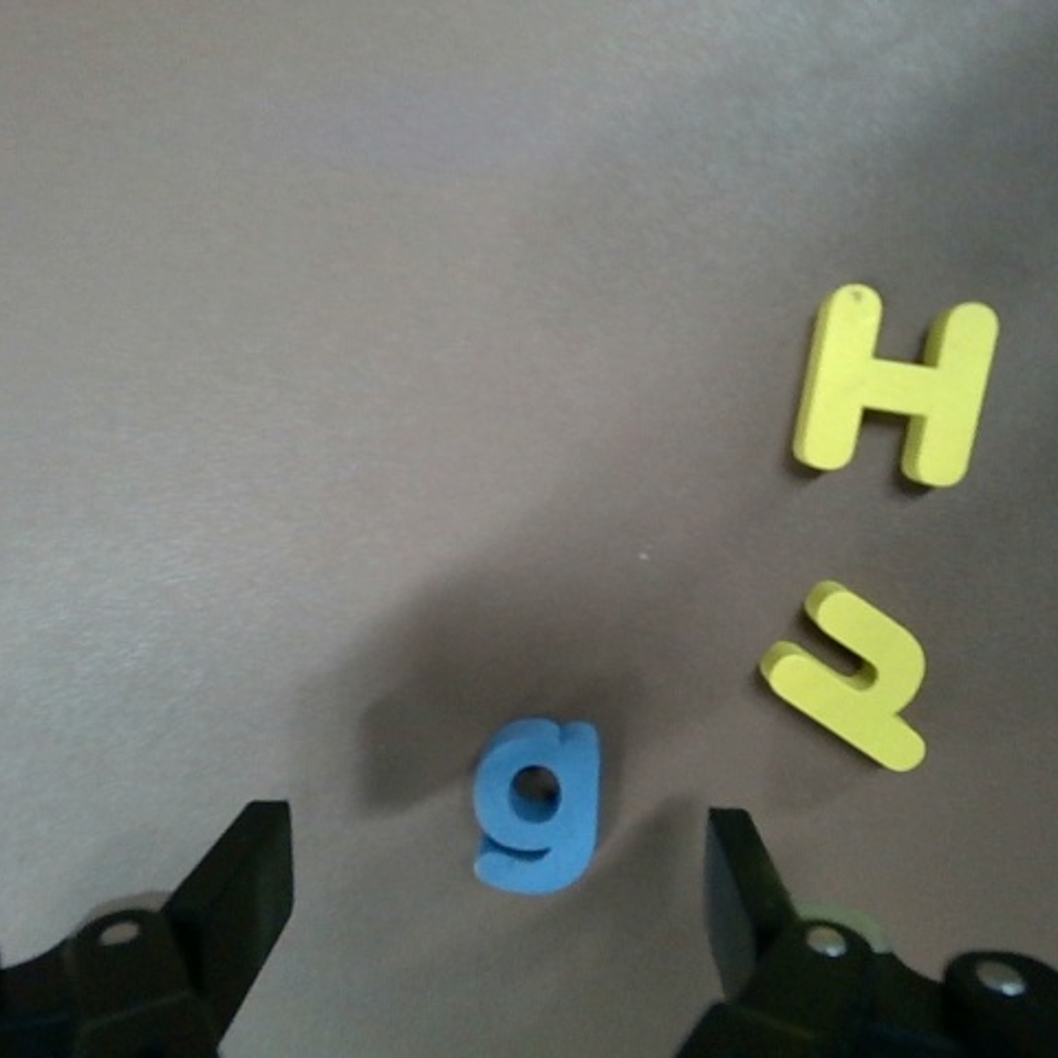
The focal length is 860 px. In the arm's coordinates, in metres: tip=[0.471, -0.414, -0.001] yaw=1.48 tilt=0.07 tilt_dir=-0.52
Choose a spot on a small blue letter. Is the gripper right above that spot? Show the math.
Small blue letter: at (536, 847)
Going straight down, the gripper lands at: (497, 861)
Offset right in the image ≈ 0.008 m
Offset up in the image ≈ 0.003 m
Image right, in the arm's axes = (cos(yaw), sin(yaw)) = (cos(1.48), sin(1.48)) = (0.091, 0.996)
Image up, in the arm's axes = (-sin(yaw), cos(yaw)) = (-0.996, 0.091)
Move = offset right * image right + offset up * image up = 0.008 * (0.091, 0.996) + 0.003 * (-0.996, 0.091) = (-0.002, 0.008) m
New position = tip + move = (0.471, -0.414) + (-0.002, 0.008) = (0.469, -0.406) m
Distance to move = sqrt((-0.002)^2 + 0.008^2) = 0.008 m
Lined up (within 0.02 m)? 0.008 < 0.02, so yes
